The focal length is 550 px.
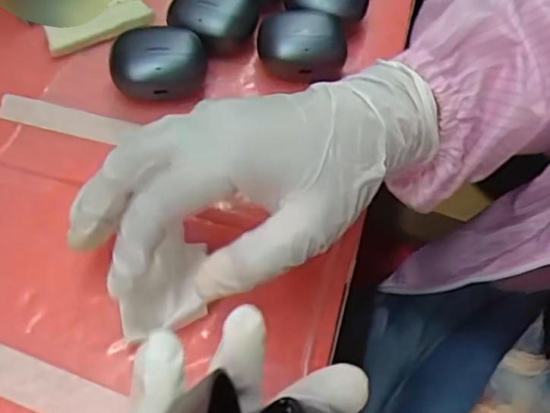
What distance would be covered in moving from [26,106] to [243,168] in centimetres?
17.9

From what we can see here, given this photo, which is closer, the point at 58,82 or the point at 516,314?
the point at 516,314

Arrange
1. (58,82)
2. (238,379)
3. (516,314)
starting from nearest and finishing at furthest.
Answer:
(238,379) → (516,314) → (58,82)

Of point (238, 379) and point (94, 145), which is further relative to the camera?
point (94, 145)

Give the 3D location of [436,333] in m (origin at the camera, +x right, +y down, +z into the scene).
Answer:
(0.108, 0.085, 0.369)

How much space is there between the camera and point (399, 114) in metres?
0.240

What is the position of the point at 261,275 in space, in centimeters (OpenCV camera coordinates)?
(-0.5, 2.7, 21.7)

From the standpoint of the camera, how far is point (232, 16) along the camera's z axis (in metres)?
0.350

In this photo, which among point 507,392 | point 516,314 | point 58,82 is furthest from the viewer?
point 58,82

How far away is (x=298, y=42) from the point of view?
337mm

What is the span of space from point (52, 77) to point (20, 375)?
18.7cm

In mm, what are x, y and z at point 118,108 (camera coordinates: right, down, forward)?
(-94, -59, 332)

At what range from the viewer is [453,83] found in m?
0.251

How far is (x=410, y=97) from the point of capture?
245mm

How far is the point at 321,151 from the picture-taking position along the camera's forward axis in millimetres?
223

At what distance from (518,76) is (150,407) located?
0.204 m

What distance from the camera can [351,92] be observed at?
243 millimetres

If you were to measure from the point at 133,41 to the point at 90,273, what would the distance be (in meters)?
0.143

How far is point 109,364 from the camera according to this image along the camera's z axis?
24.3 centimetres

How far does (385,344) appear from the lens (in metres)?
0.400

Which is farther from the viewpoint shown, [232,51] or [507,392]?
[232,51]

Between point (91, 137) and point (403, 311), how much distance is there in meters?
0.249

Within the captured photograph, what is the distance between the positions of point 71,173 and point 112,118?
0.044 meters
